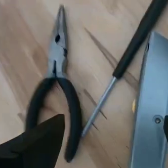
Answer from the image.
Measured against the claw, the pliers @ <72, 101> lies left.
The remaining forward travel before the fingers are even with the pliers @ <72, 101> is 4.4 cm.
